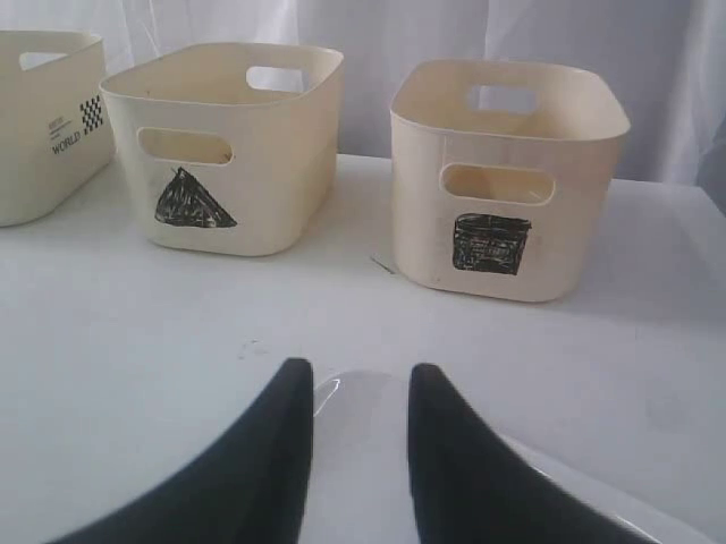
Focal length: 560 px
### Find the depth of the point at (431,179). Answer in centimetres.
41.4 centimetres.

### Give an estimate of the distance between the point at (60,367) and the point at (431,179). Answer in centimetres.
29.6 centimetres.

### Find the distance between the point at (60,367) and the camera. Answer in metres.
0.397 metres.

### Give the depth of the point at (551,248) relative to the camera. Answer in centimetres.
42.5 centimetres.

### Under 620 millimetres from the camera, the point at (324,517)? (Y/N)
Y.

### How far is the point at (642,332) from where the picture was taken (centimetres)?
43.4 centimetres.

